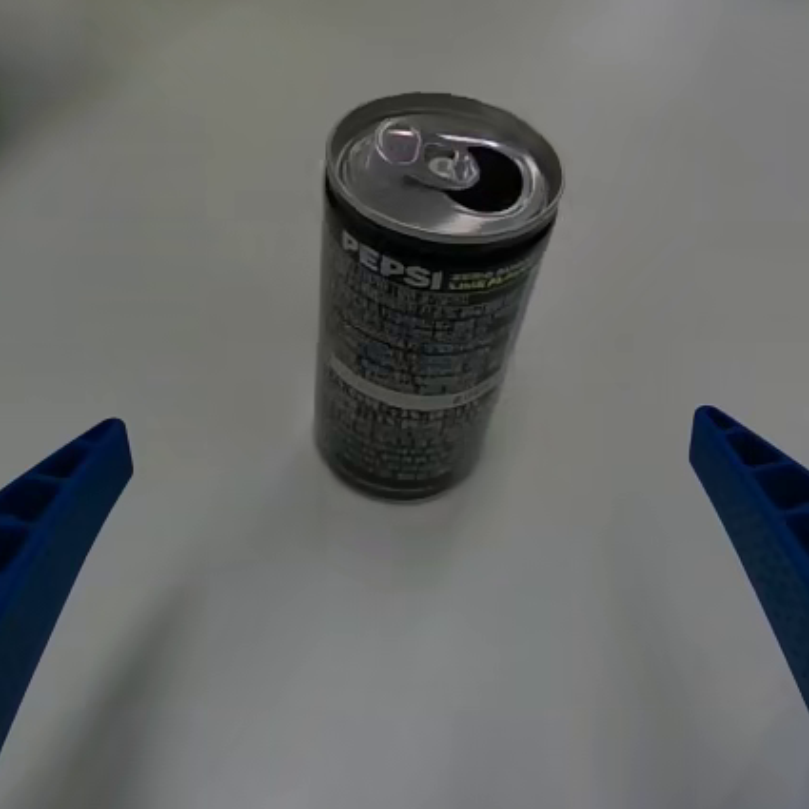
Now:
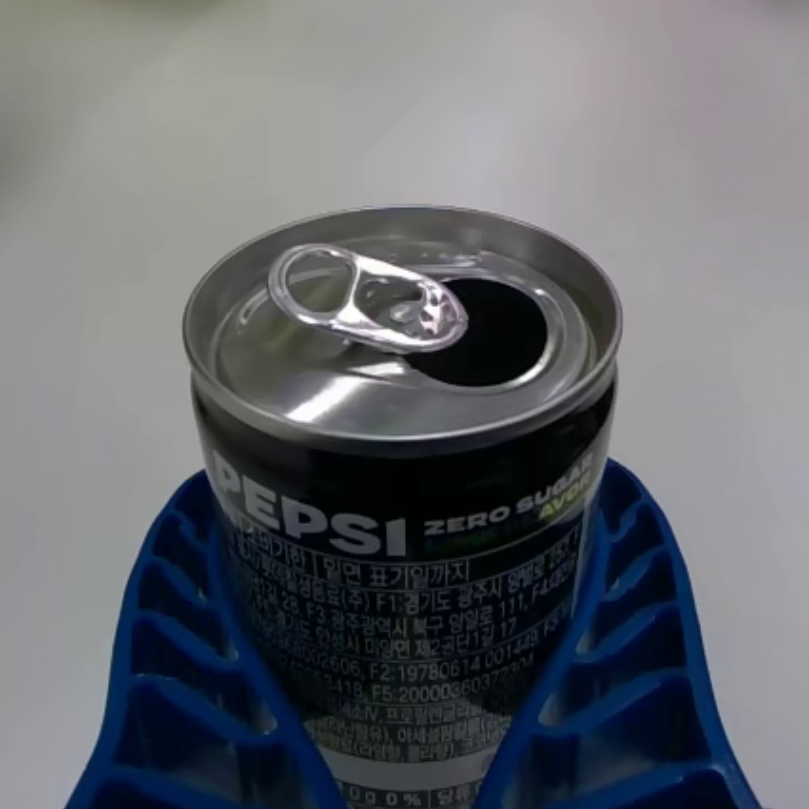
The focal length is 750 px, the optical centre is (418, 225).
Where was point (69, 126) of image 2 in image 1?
[135, 63]
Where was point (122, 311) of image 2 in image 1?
[170, 194]
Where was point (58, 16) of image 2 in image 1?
out of view
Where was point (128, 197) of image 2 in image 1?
[180, 114]
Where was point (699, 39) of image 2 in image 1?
[711, 5]
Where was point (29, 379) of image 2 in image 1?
[93, 237]
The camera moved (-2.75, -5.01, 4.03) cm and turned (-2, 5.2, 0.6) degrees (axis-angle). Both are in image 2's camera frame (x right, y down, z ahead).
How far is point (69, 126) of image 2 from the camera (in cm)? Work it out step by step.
Match in image 1: (135, 63)
Lens distortion: small
With the camera's turn undone = (135, 63) rotated by (2, -5.2, -0.6) degrees = (50, 32)
Disparity in y = 32 - 126 = -94 px
Pixels from centre = 32 - 225 = -193 px
Depth = (focal length × move down - pixels from centre × move ahead) / disparity = (750 × (-5.01) - (-193) × 4.03) / (-94) = (-3757.5 - (-777.79)) / (-94) = -2979.71 / (-94) = 31.7 cm
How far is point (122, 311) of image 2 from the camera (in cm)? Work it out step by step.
Match in image 1: (170, 194)
Lens distortion: small
With the camera's turn undone = (170, 194) rotated by (2, -5.2, -0.6) degrees = (91, 169)
Disparity in y = 169 - 311 = -142 px
Pixels from centre = 169 - 225 = -56 px
Depth = (focal length × move down - pixels from centre × move ahead) / disparity = (750 × (-5.01) - (-56) × 4.03) / (-142) = (-3757.5 - (-225.68)) / (-142) = -3531.82 / (-142) = 24.9 cm
